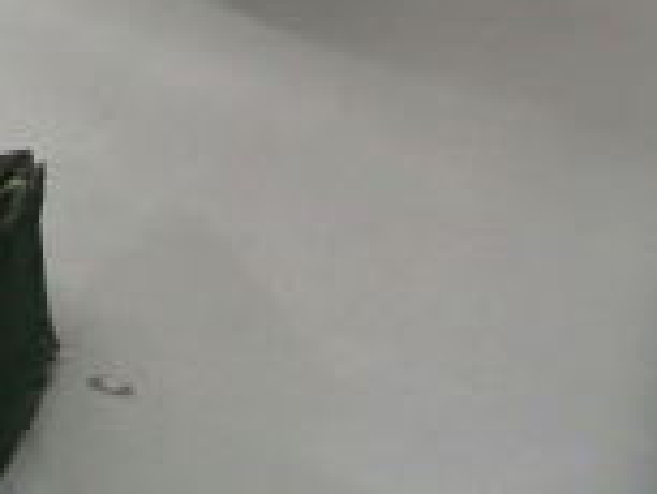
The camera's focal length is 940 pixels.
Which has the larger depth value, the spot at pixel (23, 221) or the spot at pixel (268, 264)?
The spot at pixel (268, 264)

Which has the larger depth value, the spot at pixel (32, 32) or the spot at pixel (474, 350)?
The spot at pixel (32, 32)

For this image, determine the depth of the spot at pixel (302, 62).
Approx. 12 centimetres

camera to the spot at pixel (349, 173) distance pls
Approx. 12 centimetres

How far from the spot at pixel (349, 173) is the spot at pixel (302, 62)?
Approx. 2 centimetres

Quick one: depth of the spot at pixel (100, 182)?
Approx. 12 centimetres

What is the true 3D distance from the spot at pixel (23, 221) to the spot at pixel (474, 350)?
Approx. 5 centimetres

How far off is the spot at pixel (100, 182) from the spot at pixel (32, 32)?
Approx. 3 centimetres

